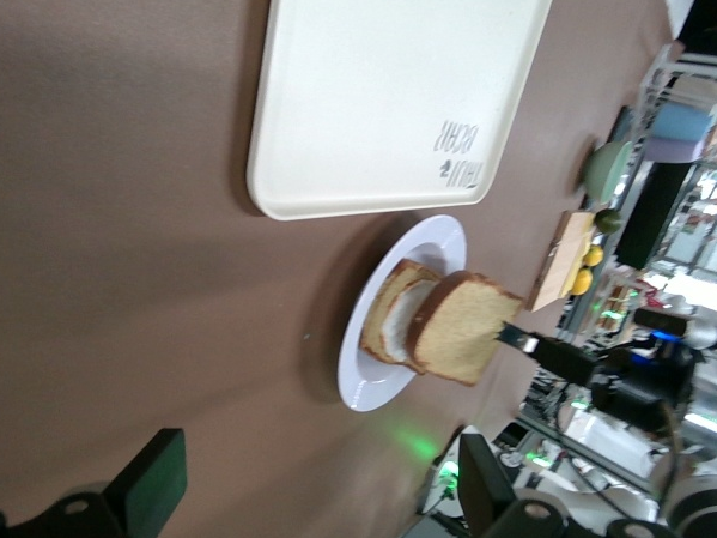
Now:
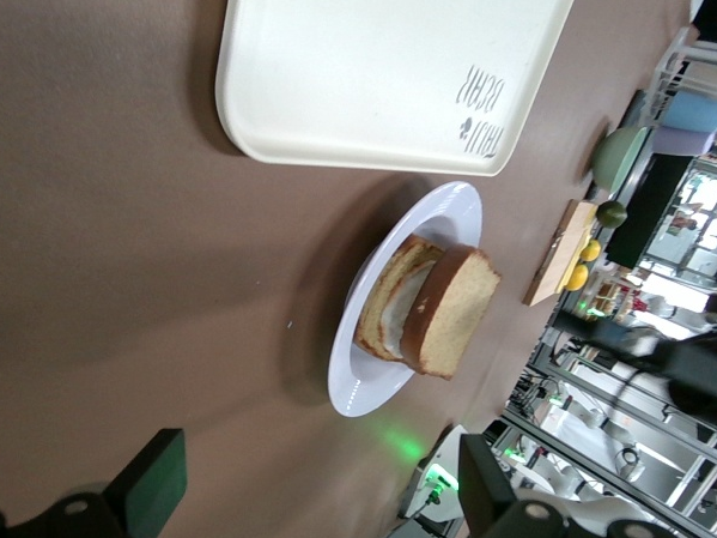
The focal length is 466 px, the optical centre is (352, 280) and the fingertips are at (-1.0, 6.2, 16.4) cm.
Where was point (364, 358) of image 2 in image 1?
[369, 362]
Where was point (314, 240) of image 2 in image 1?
[322, 269]
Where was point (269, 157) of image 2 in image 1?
[285, 216]
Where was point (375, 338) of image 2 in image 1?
[377, 345]
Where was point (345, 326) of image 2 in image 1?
[350, 335]
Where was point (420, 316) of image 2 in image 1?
[417, 325]
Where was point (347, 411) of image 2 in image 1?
[355, 405]
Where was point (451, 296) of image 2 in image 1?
[447, 311]
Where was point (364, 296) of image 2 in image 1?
[365, 311]
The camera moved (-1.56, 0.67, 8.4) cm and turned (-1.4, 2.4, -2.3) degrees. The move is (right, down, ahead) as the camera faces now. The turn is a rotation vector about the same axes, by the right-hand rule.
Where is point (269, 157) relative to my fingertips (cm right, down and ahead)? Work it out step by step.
Same point in image 1: (285, 216)
Lens distortion: small
Without the rotation = (285, 216) rotated by (1.4, -2.4, 2.3) degrees = (268, 201)
Disparity in y = 201 - 157 = 44 px
Pixels from centre = 201 - 280 = -79 px
Depth = (focal length * move down - pixels from centre * move ahead) / disparity = (466 * 0.67 - (-79) * 8.4) / 44 = (312.22 - (-663.6)) / 44 = 975.82 / 44 = 22.2 cm
Right of the camera = (x - centre x) * depth / focal length = (269 - 352) * 22.2 / 466 = -4.0 cm
Down from the camera = (y - centre y) * depth / focal length = (157 - 280) * 22.2 / 466 = -5.9 cm
Offset = (right, down, depth) - fingertips = (-4.0, -5.9, 22.2) - (-1.0, 6.2, 16.4) = (-3.0, -12.1, 5.8) cm
Would the fingertips close on that exact spot? no
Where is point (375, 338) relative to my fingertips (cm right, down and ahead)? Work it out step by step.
Same point in image 1: (377, 345)
Lens distortion: small
Without the rotation = (377, 345) rotated by (1.4, -2.4, 2.3) degrees = (355, 334)
Disparity in x = 355 - 375 = -20 px
Pixels from centre = 355 - 352 = 3 px
Depth = (focal length * move right - pixels from centre * move ahead) / disparity = (466 * (-1.56) - 3 * 8.4) / (-20) = (-726.96 - 25.2) / (-20) = -752.16 / (-20) = 37.6 cm
Right of the camera = (x - centre x) * depth / focal length = (375 - 352) * 37.6 / 466 = 1.9 cm
Down from the camera = (y - centre y) * depth / focal length = (338 - 280) * 37.6 / 466 = 4.7 cm
Offset = (right, down, depth) - fingertips = (1.9, 4.7, 37.6) - (-1.0, 6.2, 16.4) = (2.9, -1.5, 21.2) cm
Would the fingertips close on that exact spot? no
